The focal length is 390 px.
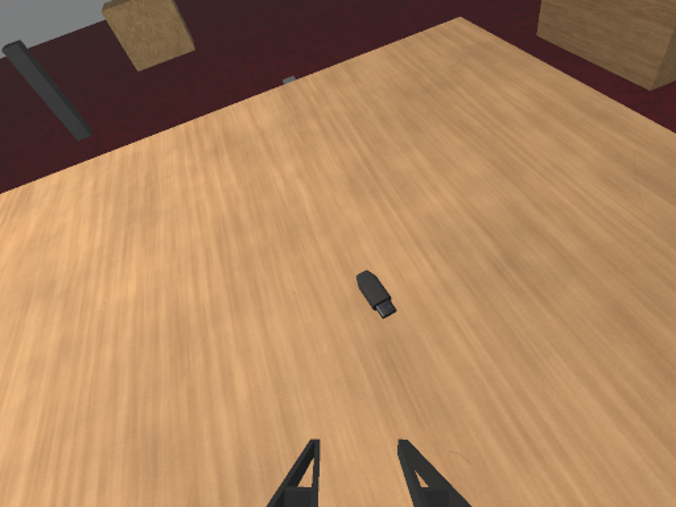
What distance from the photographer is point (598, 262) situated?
0.611 feet

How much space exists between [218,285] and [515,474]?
17.2 centimetres

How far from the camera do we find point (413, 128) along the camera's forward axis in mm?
287

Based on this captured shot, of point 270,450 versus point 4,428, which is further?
point 4,428

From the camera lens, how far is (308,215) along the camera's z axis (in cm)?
25.2

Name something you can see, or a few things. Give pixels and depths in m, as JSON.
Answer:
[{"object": "plug", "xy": [375, 293], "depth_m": 0.195}]

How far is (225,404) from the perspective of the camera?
7.20 inches

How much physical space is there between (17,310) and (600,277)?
338 millimetres

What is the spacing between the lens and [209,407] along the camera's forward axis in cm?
18.4

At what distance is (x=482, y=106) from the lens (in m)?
0.28

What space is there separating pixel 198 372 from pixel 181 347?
2.0 centimetres

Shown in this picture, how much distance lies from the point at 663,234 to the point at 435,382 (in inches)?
5.19

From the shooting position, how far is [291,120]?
13.10 inches

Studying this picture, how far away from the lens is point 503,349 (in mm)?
170

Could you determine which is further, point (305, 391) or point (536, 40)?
point (536, 40)

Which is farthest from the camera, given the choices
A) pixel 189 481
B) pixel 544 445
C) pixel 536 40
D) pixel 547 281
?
pixel 536 40

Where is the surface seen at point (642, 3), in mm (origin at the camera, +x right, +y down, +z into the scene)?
(964, -793, 1251)

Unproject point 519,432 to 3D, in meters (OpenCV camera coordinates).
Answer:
(0.068, 0.068, 0.149)
